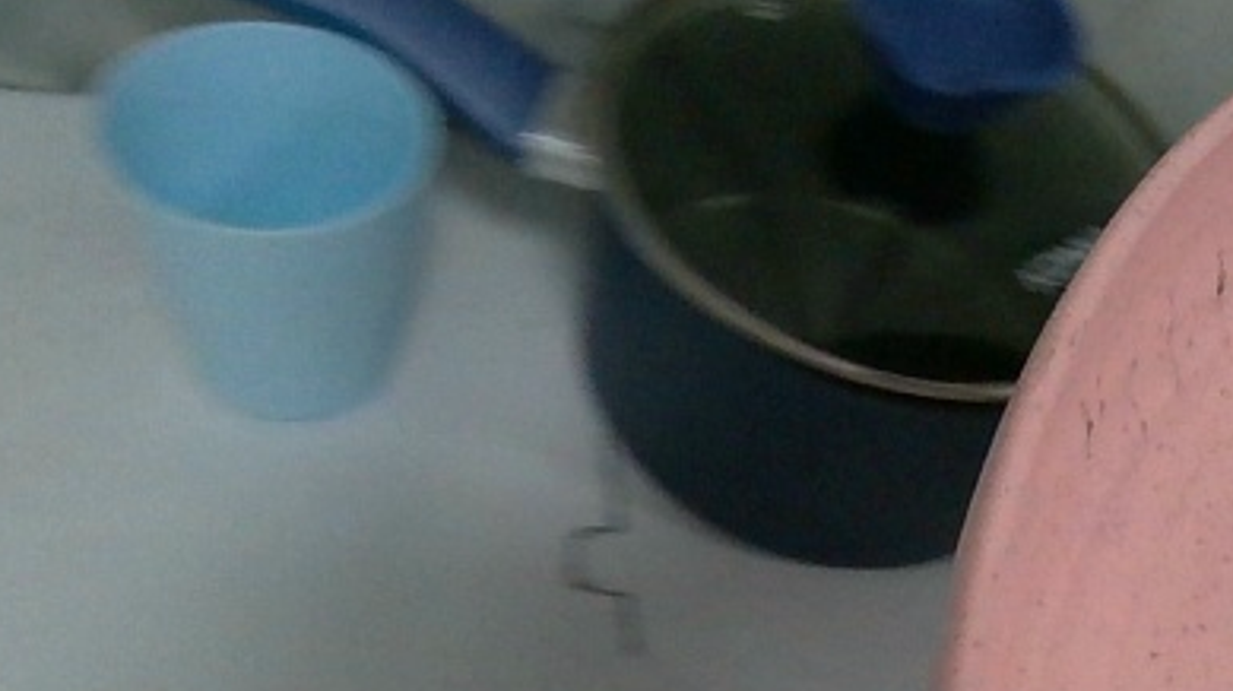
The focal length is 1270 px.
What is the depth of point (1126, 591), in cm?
13.2
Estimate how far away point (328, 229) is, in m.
0.288
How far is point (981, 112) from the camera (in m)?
0.309
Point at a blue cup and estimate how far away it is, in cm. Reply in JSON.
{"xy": [274, 147], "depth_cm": 33.7}
